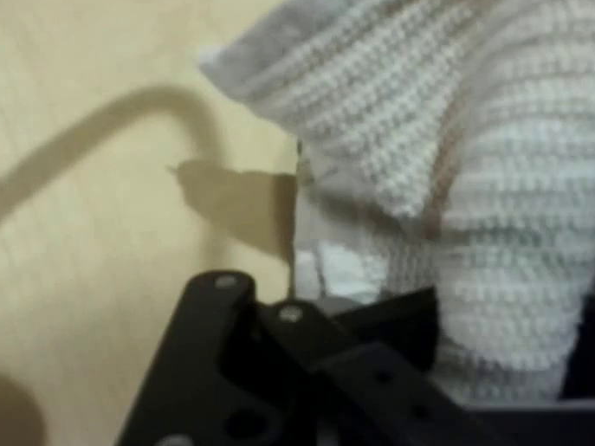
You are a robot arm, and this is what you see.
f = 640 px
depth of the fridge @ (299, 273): not in the image
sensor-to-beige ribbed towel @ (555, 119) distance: 11.1 centimeters
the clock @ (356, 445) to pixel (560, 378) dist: clock not found
